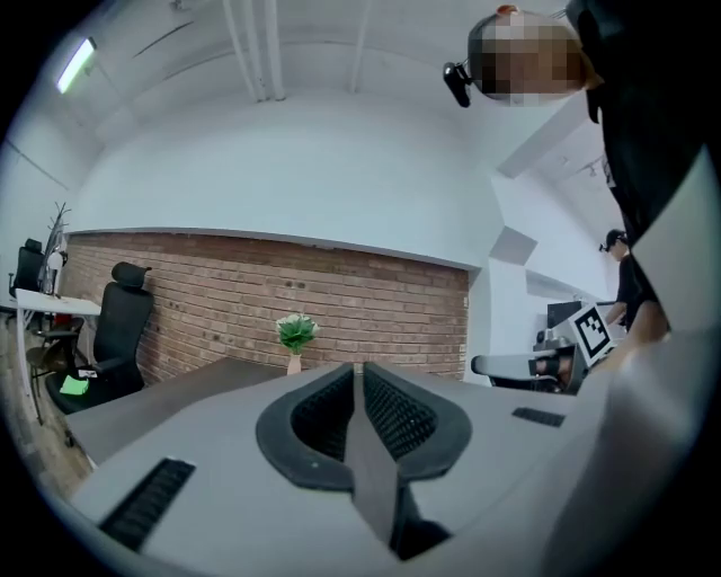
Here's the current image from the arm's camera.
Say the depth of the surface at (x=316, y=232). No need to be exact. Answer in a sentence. It's roughly 82 cm from the lens.
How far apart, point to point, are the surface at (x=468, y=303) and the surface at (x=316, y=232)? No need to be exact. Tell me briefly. Just about 106 cm.
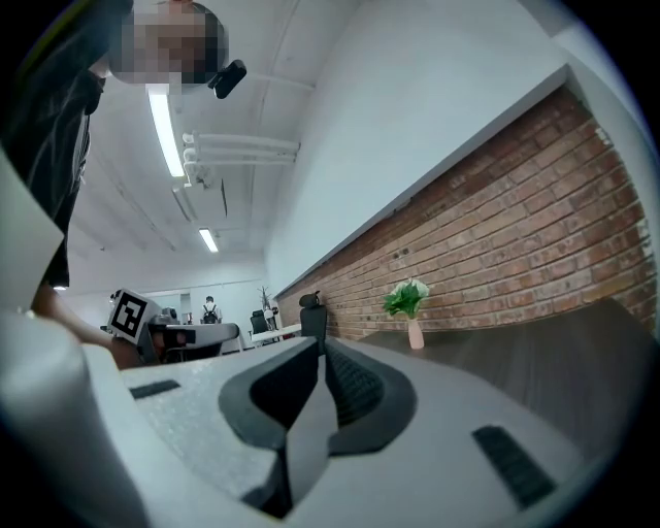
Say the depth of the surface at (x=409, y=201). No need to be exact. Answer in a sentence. It's roughly 73 cm from the lens.
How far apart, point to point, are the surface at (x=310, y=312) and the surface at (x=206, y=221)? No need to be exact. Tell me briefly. Just about 253 cm.
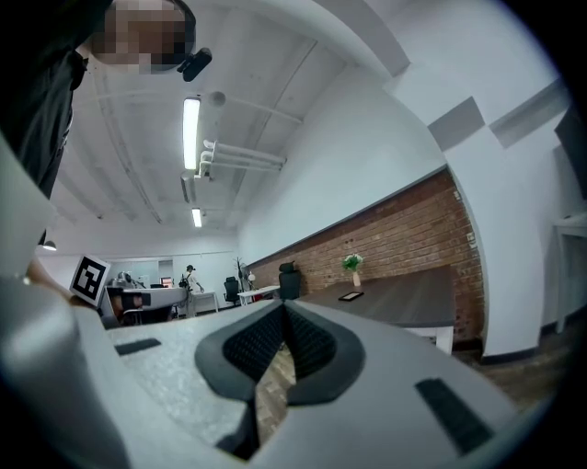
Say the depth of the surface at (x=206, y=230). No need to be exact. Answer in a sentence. It's roughly 456 cm from the lens.
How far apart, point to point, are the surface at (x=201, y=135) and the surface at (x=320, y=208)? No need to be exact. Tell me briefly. Just about 221 cm.
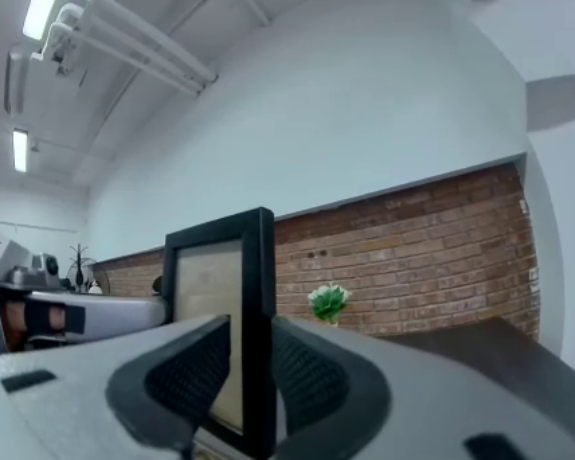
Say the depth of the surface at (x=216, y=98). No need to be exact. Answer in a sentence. It's roughly 139 cm from the lens.
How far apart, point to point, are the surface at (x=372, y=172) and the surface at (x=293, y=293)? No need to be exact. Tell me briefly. Just about 77 cm.
